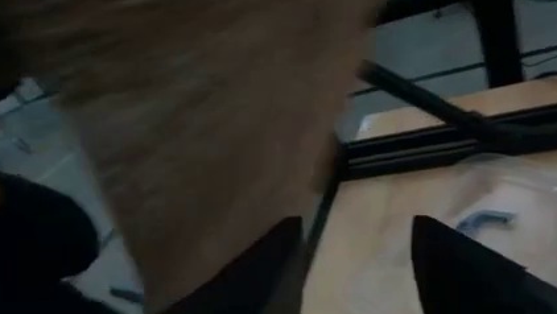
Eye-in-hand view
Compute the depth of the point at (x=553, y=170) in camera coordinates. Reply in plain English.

Looks like 0.443 meters.

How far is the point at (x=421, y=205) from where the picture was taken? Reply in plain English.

The point at (x=421, y=205) sits about 0.493 meters away.

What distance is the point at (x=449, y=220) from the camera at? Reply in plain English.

That's 0.451 meters.

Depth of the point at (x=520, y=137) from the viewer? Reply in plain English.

About 0.479 meters.

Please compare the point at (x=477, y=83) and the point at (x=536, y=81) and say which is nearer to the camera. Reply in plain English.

Looks like the point at (x=536, y=81).

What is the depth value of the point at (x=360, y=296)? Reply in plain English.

That's 0.424 meters.

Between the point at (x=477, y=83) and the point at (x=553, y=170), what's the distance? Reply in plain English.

About 1.930 meters, straight-line.

